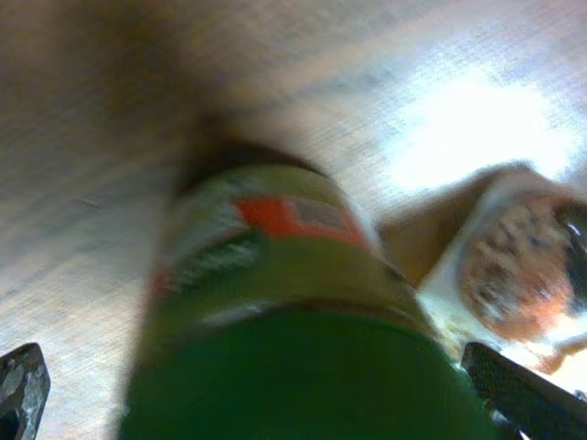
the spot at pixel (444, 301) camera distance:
4.8 inches.
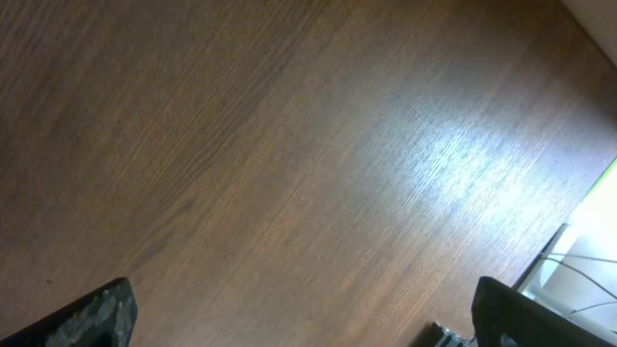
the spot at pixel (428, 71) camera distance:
12.8 inches.
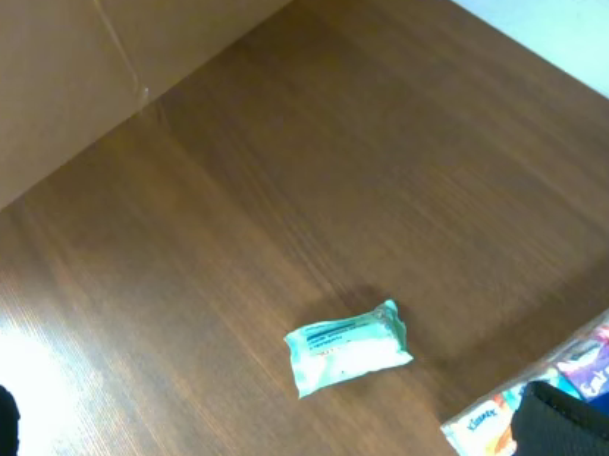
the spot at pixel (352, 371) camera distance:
17.9 inches.
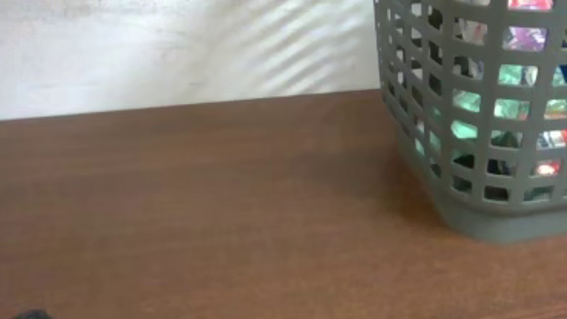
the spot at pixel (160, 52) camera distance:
23.5 inches.
